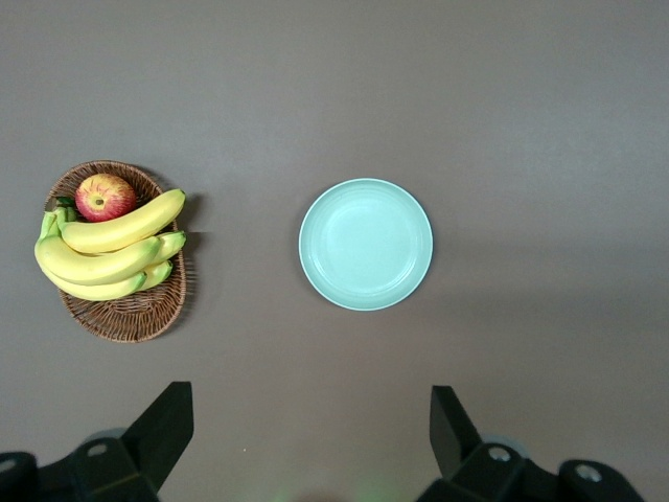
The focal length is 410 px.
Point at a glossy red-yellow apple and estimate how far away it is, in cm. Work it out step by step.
Position in the image: (106, 198)
Edges: (97, 173), (112, 218)
Apparent size = √((112 − 97)² + (218 − 173)²) = 47 px
Physical size ≈ 6.5 cm
Distance = focal length × physical size ÷ apparent size = 410 × 6.5 ÷ 47 = 56.7 cm
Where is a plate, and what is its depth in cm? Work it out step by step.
Position in the image: (366, 232)
Edges: (299, 244), (432, 244)
Apparent size = 432 − 299 = 133 px
Physical size ≈ 19.9 cm
Distance = focal length × physical size ÷ apparent size = 410 × 19.9 ÷ 133 = 61.3 cm
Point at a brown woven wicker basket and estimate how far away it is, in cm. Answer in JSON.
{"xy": [136, 318], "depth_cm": 64.8}
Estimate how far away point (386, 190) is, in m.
0.601
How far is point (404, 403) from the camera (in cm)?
66.9
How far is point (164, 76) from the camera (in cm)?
59.8
